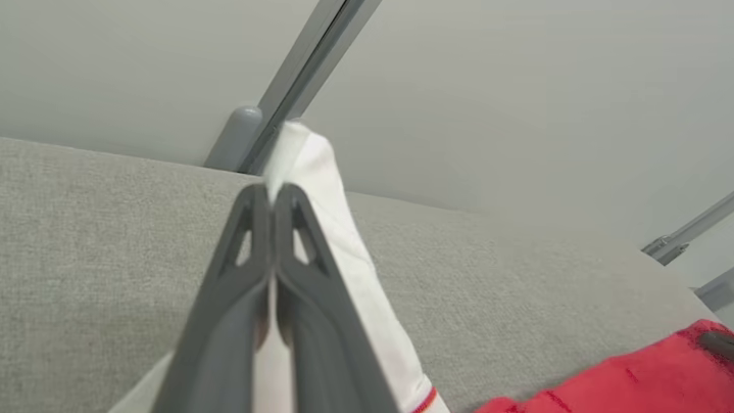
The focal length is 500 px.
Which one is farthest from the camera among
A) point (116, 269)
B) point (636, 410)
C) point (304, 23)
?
point (304, 23)

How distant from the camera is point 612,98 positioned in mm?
805

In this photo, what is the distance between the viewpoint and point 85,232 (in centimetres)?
21.1

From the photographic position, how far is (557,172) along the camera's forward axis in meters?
0.918

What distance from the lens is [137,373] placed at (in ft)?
0.592

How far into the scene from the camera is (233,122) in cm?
58.0

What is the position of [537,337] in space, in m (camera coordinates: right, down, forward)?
(0.108, 0.084, 0.350)

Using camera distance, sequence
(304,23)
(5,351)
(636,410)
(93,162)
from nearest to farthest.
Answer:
(5,351), (93,162), (636,410), (304,23)

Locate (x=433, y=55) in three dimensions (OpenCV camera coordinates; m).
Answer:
(0.080, -0.185, 0.619)

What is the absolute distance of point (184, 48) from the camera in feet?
1.599

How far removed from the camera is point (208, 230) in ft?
0.843

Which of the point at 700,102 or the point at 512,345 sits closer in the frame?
the point at 512,345

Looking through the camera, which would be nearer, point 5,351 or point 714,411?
point 5,351

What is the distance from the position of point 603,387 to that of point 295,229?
29.8 centimetres

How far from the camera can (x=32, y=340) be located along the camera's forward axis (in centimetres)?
16.6

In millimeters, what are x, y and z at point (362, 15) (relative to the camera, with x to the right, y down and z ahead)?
(-4, -210, 542)

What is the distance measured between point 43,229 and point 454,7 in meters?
0.505

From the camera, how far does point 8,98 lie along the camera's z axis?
45.4 cm

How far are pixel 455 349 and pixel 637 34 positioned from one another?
0.609 m

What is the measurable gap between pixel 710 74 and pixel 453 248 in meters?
0.688

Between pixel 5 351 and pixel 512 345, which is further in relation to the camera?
pixel 512 345

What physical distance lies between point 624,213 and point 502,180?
1.275ft

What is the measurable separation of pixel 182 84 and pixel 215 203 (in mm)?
299
